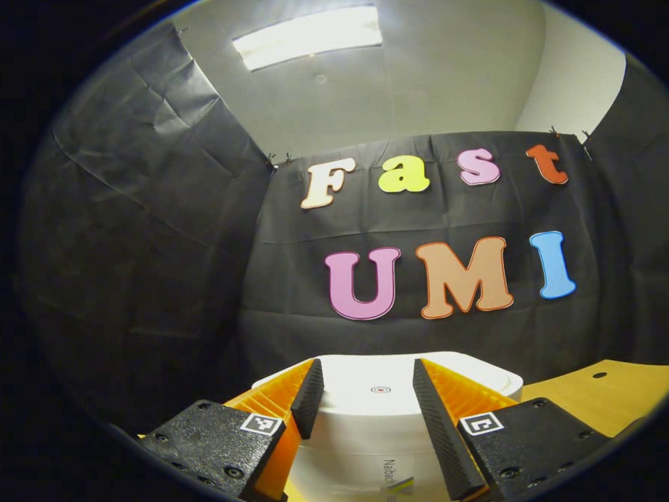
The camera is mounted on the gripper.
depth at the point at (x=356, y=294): 84.4 cm
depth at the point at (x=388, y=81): 151.4 cm
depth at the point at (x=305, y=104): 185.7 cm
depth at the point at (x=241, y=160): 94.8 cm
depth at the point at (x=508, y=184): 73.0 cm
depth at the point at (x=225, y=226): 88.5 cm
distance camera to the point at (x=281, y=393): 9.8 cm
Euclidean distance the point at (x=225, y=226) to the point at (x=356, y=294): 60.3 cm
